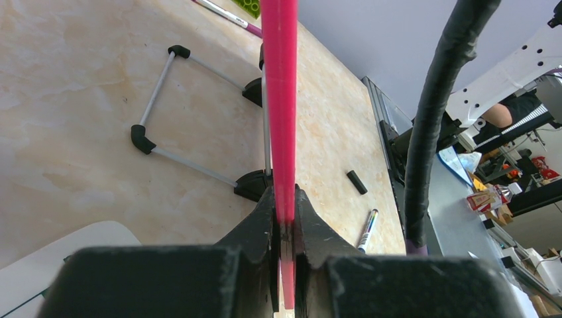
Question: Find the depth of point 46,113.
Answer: 197 millimetres or so.

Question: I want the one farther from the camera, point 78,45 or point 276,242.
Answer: Point 78,45 is further away.

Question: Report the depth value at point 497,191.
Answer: 854 millimetres.

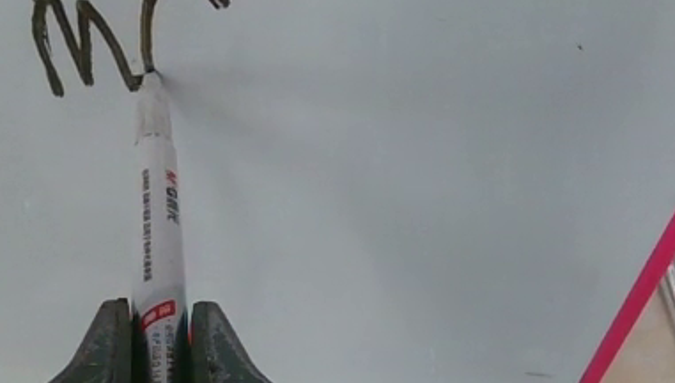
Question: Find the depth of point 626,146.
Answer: 211 millimetres or so.

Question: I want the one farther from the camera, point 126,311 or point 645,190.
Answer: Point 645,190 is further away.

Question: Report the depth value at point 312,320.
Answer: 259 millimetres.

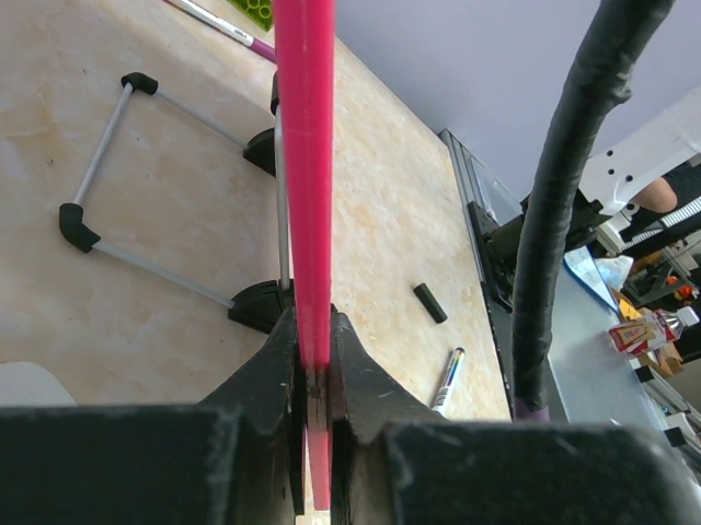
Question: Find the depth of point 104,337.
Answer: 209 millimetres or so.

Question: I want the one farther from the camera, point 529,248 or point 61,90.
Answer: Point 61,90 is further away.

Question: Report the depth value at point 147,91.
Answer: 317 millimetres.

